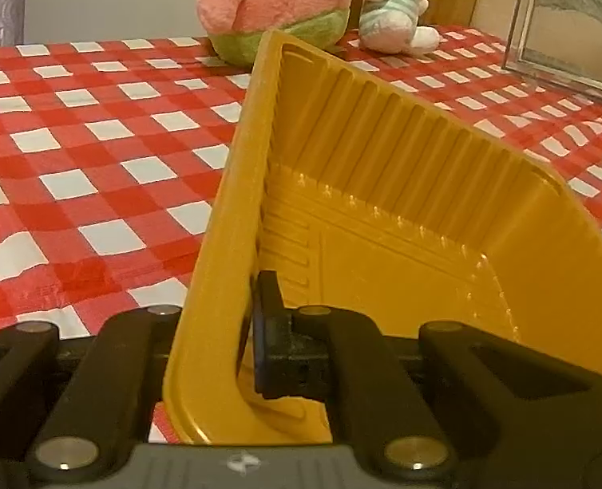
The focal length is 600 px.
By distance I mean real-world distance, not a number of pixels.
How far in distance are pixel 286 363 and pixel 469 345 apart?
3.1cm

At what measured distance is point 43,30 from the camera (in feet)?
3.550

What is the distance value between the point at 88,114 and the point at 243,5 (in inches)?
7.02

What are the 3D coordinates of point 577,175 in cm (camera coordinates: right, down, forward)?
(25.6, -5.5, 50.6)

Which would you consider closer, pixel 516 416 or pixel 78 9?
pixel 516 416

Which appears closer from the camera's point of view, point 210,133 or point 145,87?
point 210,133

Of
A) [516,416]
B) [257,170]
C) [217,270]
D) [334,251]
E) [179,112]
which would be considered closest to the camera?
[516,416]

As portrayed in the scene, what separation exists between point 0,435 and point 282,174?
271 millimetres

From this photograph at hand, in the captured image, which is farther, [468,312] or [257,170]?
[468,312]

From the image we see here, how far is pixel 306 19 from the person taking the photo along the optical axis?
51.0 cm

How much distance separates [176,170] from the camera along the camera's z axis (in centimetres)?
36.8

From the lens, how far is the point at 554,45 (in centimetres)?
69.4

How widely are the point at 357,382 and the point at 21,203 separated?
0.265 m

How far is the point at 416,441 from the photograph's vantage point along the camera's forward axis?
0.068 meters

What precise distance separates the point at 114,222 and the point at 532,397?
0.858 ft

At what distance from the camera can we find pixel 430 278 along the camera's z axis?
313 millimetres

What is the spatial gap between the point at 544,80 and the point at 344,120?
0.500 meters

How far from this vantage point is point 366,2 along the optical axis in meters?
0.634

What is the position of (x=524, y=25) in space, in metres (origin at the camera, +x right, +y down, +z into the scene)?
(0.295, -0.270, 0.695)

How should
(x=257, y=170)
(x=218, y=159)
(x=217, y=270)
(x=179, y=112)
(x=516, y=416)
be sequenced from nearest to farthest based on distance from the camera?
(x=516, y=416) → (x=217, y=270) → (x=257, y=170) → (x=218, y=159) → (x=179, y=112)

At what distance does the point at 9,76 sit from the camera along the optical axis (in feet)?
1.363

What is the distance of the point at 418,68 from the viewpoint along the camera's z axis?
26.00 inches

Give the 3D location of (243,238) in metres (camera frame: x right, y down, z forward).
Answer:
(-0.014, -0.001, 0.146)
